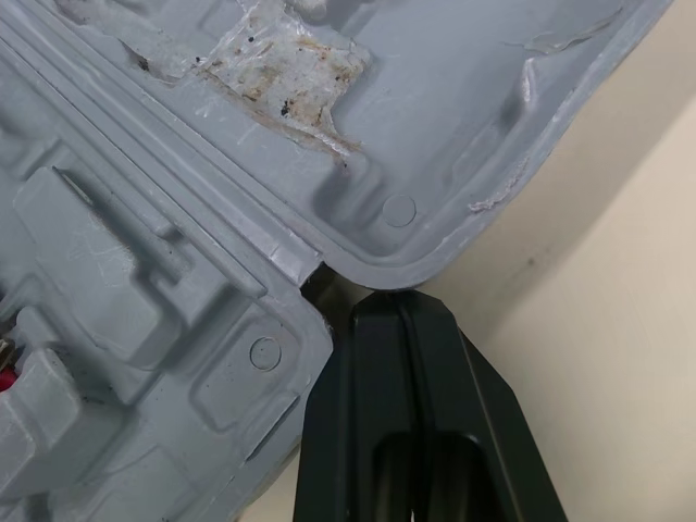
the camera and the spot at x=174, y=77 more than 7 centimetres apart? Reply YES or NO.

YES

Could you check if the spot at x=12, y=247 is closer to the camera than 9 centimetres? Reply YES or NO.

NO

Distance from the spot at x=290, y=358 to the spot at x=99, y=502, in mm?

Around 58 millimetres

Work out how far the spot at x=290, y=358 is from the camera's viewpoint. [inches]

Around 3.9 inches

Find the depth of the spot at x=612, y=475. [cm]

Around 8.8 centimetres

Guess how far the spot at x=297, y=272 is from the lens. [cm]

Around 9.0 centimetres

